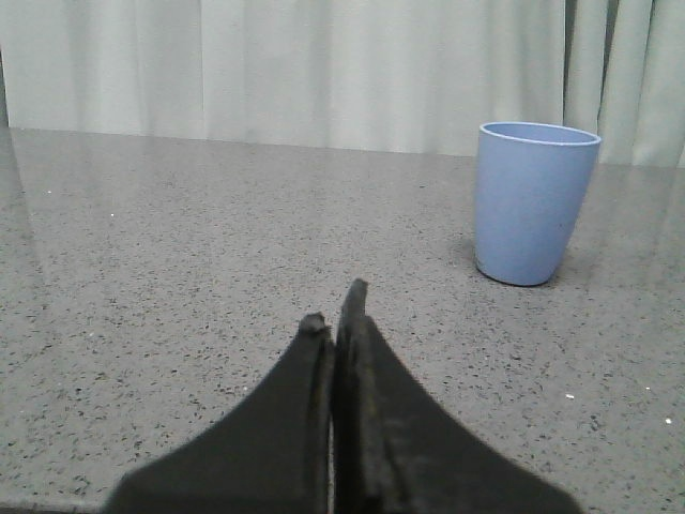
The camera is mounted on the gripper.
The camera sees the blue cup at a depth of 13.4 inches.
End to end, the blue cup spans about 4.8 inches.
